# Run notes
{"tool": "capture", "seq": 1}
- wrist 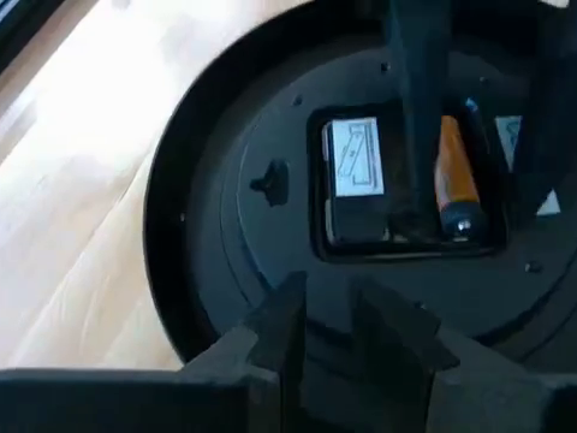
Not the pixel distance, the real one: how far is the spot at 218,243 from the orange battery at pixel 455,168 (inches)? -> approximately 4 in
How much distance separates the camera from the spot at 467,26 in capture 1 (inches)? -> approximately 7 in
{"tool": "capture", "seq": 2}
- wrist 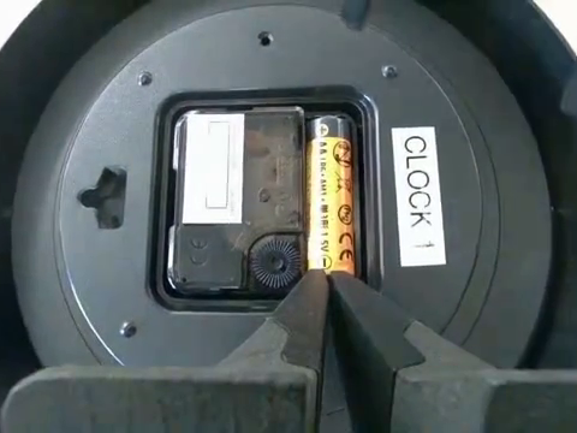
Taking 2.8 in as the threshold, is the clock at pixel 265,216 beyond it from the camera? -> yes
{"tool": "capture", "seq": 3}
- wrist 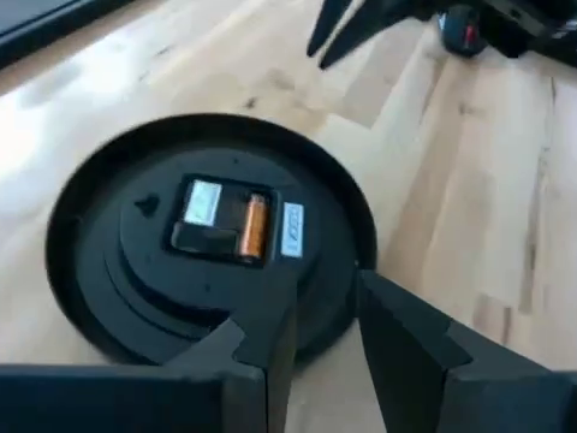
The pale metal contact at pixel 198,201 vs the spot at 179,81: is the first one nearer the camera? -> yes
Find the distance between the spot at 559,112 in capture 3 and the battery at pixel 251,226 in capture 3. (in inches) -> approximately 17 in
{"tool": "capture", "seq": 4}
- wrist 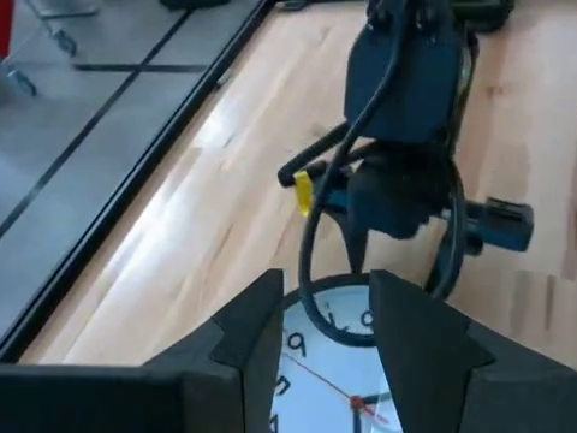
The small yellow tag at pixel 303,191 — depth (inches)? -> approximately 12 in
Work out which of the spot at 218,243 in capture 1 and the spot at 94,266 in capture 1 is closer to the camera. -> the spot at 218,243 in capture 1
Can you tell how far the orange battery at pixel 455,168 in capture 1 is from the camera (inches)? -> approximately 5 in
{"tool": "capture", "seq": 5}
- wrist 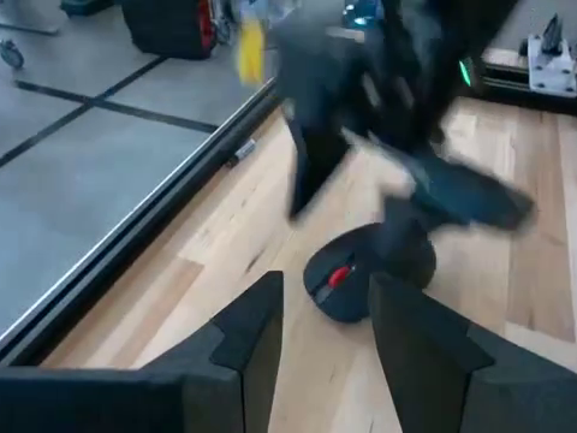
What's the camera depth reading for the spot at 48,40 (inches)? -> approximately 110 in
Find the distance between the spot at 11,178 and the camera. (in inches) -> approximately 65 in
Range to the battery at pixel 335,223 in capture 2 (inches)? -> approximately 4 in
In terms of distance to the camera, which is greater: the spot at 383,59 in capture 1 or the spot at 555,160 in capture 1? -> the spot at 383,59 in capture 1
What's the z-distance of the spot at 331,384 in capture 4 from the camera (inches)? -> approximately 12 in
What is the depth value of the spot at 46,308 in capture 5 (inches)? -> approximately 10 in
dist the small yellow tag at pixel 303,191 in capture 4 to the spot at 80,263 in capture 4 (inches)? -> approximately 12 in
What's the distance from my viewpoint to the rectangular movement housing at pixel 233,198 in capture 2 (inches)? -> approximately 4 in
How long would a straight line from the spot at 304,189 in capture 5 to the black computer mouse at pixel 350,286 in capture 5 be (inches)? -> approximately 3 in
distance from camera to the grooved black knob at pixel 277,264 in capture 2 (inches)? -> approximately 4 in
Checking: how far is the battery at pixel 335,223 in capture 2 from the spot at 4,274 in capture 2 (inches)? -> approximately 4 in
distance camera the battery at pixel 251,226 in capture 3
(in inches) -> approximately 10 in
